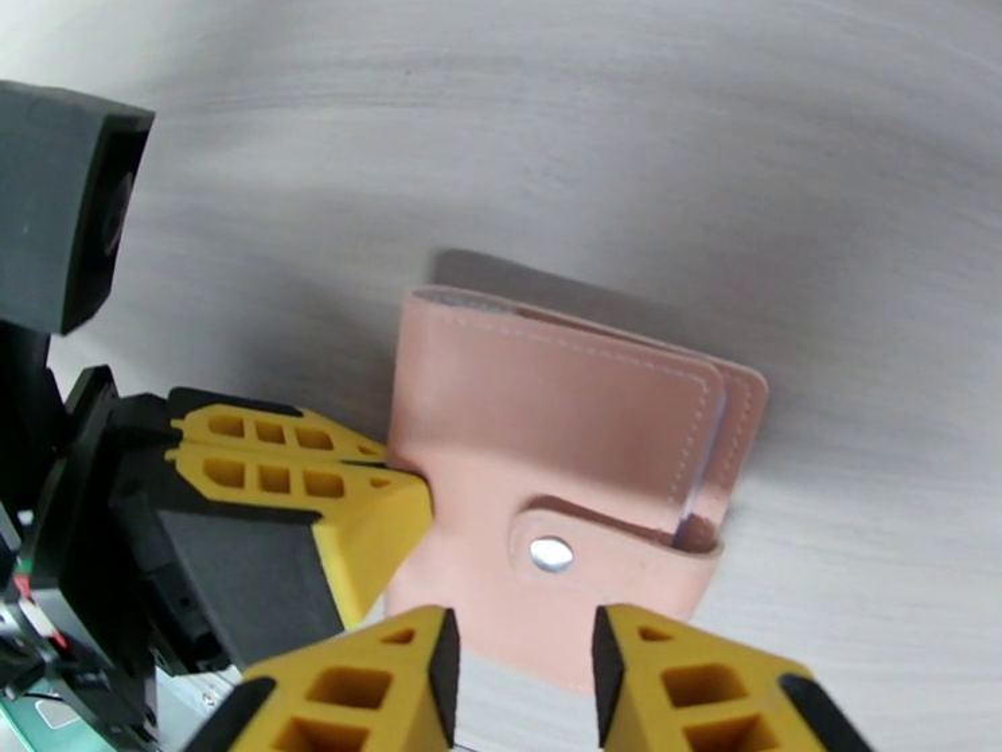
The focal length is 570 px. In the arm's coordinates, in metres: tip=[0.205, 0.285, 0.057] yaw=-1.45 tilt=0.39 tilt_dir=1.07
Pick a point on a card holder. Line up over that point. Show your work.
Card holder: at (592, 443)
Going straight down, the gripper lands at: (596, 531)
Error right in the picture ≈ -0.002 m
Error up in the picture ≈ 0.020 m
Picture right, in the arm's axes = (cos(yaw), sin(yaw)) = (cos(-1.45), sin(-1.45)) = (0.121, -0.993)
Picture up, in the arm's axes = (-sin(yaw), cos(yaw)) = (0.993, 0.121)
Move = error right × picture right + error up × picture up = -0.002 × (0.121, -0.993) + 0.020 × (0.993, 0.121) = (0.020, 0.004) m
New position = tip + move = (0.205, 0.285) + (0.020, 0.004) = (0.225, 0.289) m
Length of the move = √(0.020² + 0.004²) = 0.02040 m
Lined up before the move (within 0.02 m)? 0.02040 ≥ 0.02, so no
